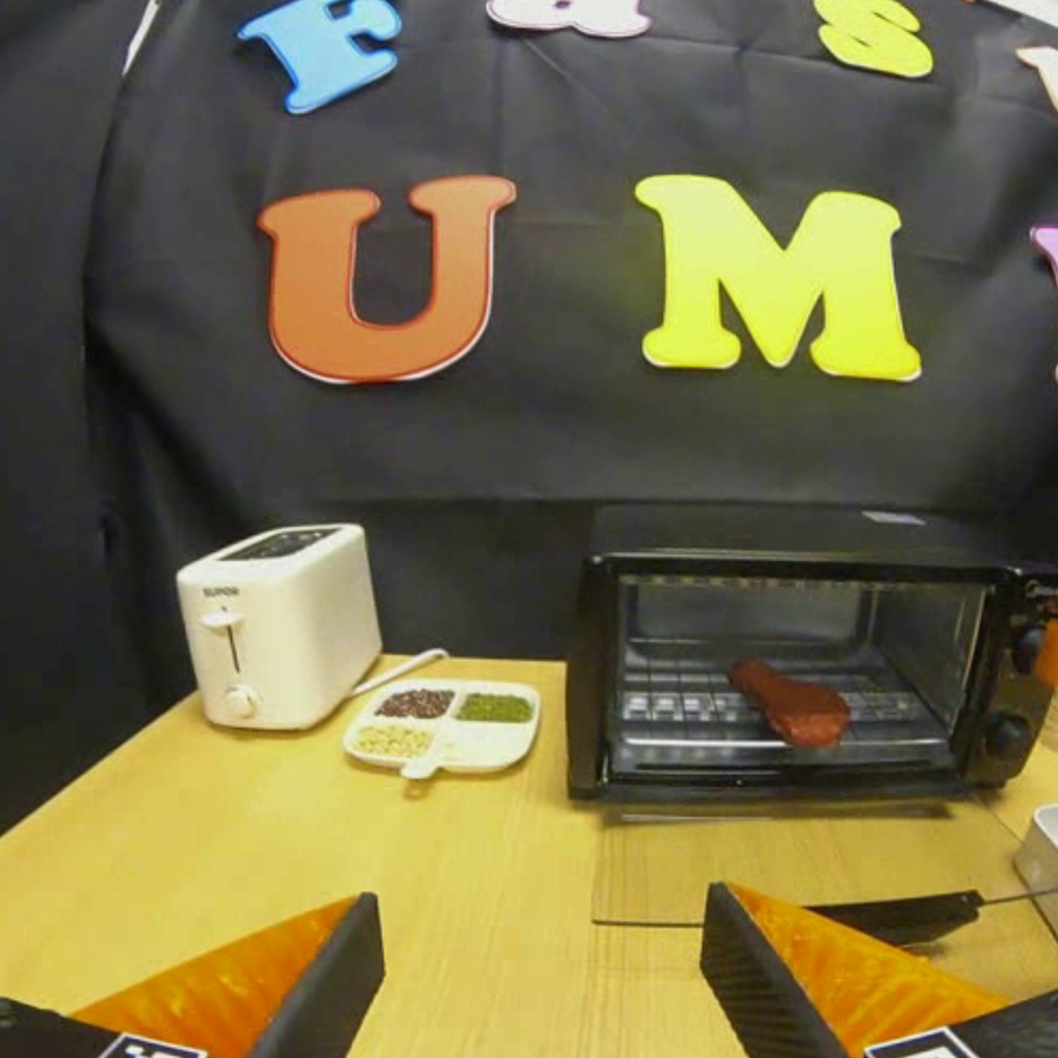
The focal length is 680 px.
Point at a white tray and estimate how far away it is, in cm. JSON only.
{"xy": [483, 747], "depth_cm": 49.9}
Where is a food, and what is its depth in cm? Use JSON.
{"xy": [805, 711], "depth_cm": 44.5}
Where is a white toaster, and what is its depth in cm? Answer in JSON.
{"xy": [274, 598], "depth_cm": 48.6}
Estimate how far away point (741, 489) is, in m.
0.692
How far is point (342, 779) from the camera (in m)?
0.472
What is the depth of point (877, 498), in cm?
68.2
